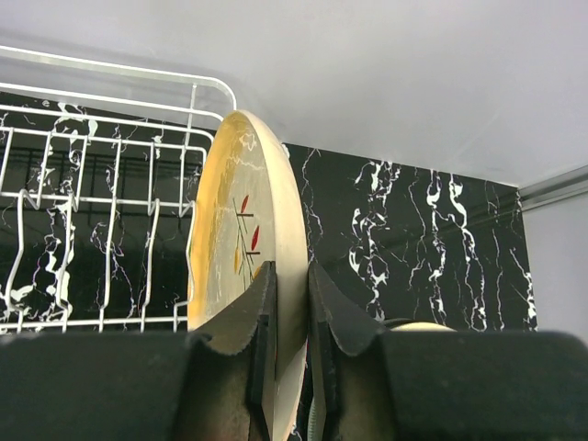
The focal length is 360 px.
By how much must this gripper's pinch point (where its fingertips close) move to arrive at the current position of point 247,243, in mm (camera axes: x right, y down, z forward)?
(-30, -8, 79)

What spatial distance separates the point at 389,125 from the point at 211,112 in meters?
0.187

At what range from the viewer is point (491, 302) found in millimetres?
472

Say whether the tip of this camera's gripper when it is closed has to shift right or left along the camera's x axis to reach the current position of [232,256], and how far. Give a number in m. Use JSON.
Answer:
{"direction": "left", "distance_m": 0.043}

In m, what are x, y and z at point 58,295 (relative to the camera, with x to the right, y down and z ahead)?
(-0.211, 0.063, 0.314)

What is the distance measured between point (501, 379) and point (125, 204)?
0.376m

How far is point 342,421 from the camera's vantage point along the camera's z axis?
0.061 m

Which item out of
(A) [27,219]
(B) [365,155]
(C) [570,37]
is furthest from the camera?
(B) [365,155]

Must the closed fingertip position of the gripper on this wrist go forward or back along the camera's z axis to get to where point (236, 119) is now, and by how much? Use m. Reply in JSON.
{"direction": "forward", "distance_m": 0.070}

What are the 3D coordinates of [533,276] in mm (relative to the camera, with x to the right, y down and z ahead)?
(337, 74, 509)

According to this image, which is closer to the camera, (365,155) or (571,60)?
(571,60)

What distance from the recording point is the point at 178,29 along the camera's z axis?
26.3cm

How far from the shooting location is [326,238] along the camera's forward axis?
1.370 ft

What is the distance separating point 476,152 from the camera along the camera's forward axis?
0.444 metres

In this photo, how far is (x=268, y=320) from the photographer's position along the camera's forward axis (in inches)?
3.56

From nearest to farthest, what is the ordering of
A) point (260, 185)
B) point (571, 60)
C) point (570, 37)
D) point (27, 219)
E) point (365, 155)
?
1. point (260, 185)
2. point (570, 37)
3. point (571, 60)
4. point (27, 219)
5. point (365, 155)

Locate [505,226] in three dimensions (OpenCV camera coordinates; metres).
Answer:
(0.299, 0.003, 0.513)

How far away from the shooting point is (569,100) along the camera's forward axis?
336mm

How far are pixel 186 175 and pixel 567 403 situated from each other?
0.384m

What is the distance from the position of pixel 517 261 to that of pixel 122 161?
0.522 meters

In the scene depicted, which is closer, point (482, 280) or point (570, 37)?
point (570, 37)

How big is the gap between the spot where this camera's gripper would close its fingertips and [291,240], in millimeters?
26

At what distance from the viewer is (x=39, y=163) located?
338mm

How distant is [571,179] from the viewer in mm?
481

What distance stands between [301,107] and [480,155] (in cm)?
24.5

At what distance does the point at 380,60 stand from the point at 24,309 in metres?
0.369

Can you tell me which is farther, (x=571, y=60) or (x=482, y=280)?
(x=482, y=280)
